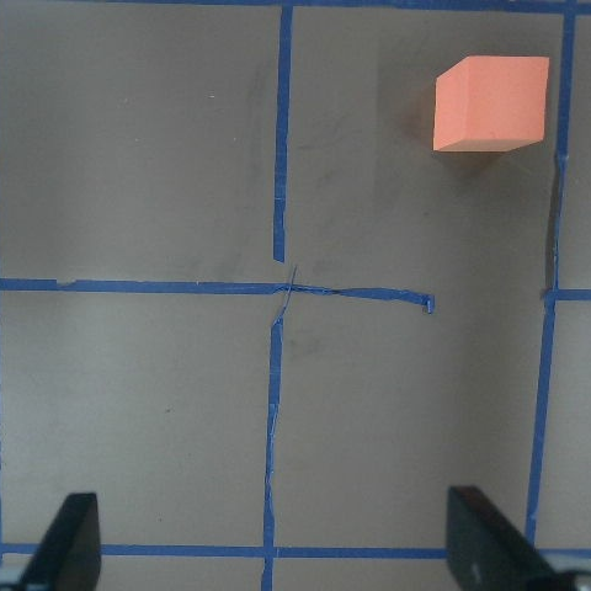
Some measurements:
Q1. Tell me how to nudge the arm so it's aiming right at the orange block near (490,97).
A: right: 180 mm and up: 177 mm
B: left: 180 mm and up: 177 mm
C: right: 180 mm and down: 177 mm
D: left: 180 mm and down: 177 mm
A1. A

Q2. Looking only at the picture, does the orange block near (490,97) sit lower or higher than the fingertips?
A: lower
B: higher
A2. B

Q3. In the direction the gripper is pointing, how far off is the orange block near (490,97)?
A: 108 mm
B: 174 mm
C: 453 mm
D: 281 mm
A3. D

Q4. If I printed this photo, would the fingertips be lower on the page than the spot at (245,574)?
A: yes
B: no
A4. B

